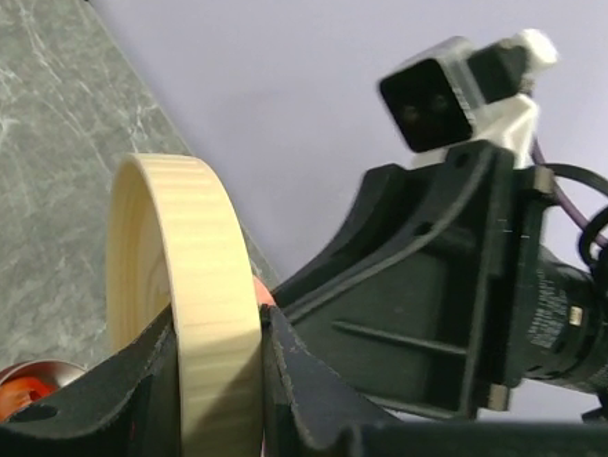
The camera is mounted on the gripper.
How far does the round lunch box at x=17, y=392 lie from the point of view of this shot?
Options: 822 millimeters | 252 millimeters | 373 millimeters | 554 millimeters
373 millimeters
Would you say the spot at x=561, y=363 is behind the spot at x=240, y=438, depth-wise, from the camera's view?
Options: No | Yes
Yes
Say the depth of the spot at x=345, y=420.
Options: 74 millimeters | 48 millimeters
74 millimeters
